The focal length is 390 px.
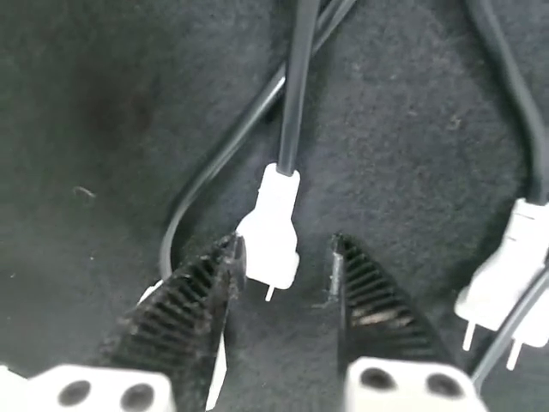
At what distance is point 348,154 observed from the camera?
100mm

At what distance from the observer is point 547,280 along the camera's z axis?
0.10 meters

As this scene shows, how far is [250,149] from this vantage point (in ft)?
0.34

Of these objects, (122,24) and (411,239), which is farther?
(411,239)

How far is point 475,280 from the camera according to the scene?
0.11 m

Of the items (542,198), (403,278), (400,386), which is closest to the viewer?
(400,386)

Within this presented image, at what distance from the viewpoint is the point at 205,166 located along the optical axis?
107 millimetres

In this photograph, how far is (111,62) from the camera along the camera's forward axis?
95mm

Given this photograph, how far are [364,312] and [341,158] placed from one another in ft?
0.13

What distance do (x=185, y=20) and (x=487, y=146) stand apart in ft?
0.25

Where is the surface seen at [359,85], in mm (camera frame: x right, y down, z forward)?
(21, -26, 89)

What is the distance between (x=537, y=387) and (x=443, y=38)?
5.38 inches

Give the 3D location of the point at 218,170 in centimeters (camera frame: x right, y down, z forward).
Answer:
(-1.4, -0.8, 10.8)

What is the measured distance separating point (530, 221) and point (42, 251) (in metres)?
0.15

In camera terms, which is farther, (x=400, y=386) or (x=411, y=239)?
(x=411, y=239)

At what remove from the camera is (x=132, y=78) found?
96mm

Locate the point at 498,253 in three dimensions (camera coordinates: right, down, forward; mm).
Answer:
(63, 15, 108)

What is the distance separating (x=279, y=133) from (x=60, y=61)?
0.06 metres

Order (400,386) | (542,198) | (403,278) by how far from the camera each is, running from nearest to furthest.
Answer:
(400,386) → (542,198) → (403,278)

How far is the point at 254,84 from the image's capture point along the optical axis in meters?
0.09

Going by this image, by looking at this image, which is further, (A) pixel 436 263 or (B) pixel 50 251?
(B) pixel 50 251

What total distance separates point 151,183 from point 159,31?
0.04m

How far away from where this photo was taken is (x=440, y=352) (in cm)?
8.2
